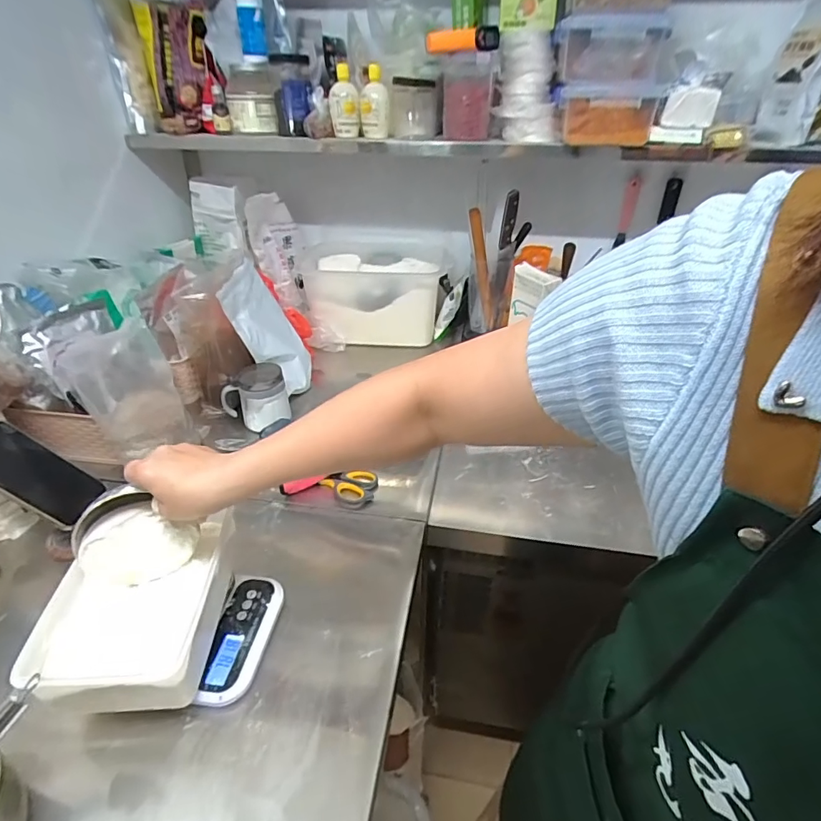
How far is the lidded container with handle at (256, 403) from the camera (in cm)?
90.7
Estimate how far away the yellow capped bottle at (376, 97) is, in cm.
91.8
